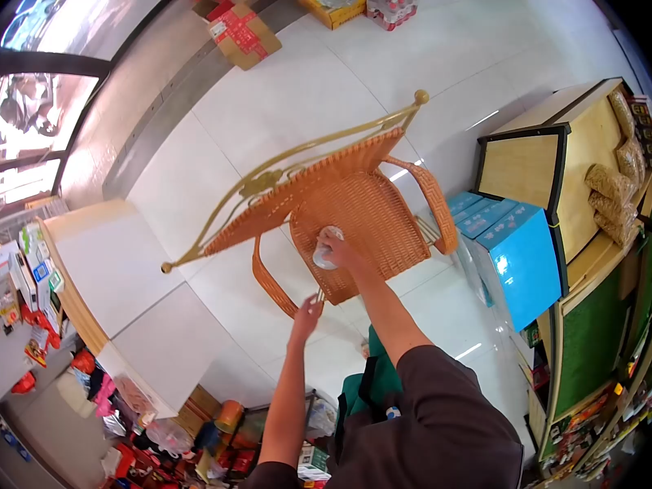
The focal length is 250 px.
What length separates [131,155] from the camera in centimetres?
135.1

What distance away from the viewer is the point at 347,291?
3.074 ft

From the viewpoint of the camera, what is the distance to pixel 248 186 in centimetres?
28.0

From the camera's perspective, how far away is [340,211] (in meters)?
0.817

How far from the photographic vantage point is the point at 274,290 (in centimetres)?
69.0

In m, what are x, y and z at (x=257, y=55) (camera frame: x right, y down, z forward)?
(-0.328, -0.984, 0.983)

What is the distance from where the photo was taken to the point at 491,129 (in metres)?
0.993

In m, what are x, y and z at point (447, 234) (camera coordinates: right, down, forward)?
(0.323, -0.029, 0.609)

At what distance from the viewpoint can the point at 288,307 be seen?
0.712m

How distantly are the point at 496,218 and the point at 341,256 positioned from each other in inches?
21.36

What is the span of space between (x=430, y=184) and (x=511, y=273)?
1.226ft

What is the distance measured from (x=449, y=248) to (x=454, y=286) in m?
0.888

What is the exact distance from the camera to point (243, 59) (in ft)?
3.233

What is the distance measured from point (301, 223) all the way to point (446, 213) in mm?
465

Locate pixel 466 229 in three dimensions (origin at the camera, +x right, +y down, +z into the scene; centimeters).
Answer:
(50.8, -6.0, 80.6)

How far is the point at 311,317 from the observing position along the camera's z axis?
622 mm
